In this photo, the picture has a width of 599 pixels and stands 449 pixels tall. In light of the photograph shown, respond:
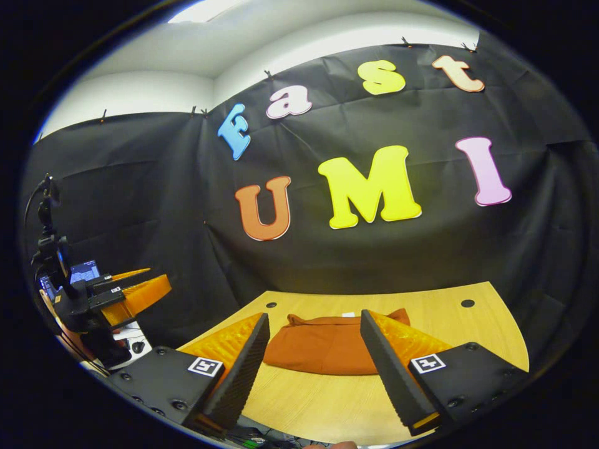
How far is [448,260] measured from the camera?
0.585 meters

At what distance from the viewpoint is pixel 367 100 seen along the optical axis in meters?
0.609

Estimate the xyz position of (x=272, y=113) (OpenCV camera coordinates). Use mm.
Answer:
(-130, -577, 783)

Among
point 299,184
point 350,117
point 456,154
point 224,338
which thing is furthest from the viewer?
point 299,184

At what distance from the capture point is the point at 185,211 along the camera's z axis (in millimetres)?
992

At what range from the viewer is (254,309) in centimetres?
92.7

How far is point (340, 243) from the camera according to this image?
777 mm

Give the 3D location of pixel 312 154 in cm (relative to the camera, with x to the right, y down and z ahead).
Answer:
(4.7, -31.3, 75.1)

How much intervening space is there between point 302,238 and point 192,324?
0.979 metres

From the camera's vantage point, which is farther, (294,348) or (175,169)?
(175,169)

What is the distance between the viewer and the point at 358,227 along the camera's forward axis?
73.4cm

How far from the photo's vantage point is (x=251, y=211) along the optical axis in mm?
908

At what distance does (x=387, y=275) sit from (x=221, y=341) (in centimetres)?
76.2

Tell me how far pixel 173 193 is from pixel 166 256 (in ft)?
1.303

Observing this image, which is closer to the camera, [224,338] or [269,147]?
[224,338]

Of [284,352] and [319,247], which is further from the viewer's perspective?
[319,247]

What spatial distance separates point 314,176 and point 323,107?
1.109 ft

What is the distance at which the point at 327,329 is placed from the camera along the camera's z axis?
65.3 centimetres

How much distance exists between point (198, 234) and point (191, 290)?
1.227 feet

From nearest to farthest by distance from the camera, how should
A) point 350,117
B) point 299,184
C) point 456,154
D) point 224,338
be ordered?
point 224,338 → point 456,154 → point 350,117 → point 299,184

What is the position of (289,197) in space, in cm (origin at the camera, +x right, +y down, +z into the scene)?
(-4.1, -12.9, 83.3)

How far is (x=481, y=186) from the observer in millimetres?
466

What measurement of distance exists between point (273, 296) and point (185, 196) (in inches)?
31.68
